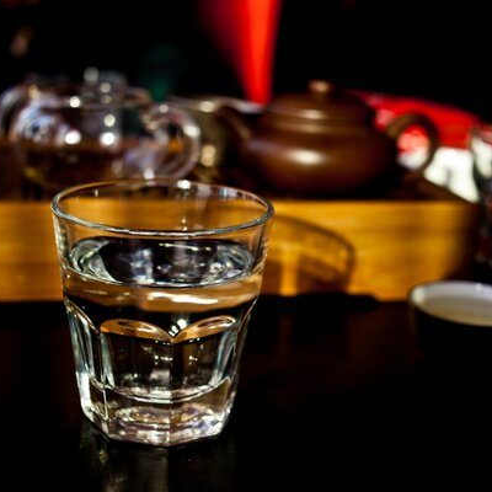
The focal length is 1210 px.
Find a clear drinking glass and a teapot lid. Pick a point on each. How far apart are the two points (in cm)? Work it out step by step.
Clear drinking glass: at (160, 300), depth ≈ 48.8 cm
Teapot lid: at (322, 106), depth ≈ 65.1 cm
Gap in the image plane ≈ 12.1 cm
Depth gap = 65.1 - 48.8 = 16.3 cm
Straight-line distance = sqrt(gap in the image plane^2 + depth gap^2) = sqrt(12.1^2 + 16.3^2) = 20.3 cm
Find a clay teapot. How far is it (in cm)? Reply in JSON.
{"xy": [325, 144], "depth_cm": 64.5}
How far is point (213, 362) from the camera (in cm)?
51.0
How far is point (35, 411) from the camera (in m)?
0.513
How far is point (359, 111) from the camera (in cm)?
65.4
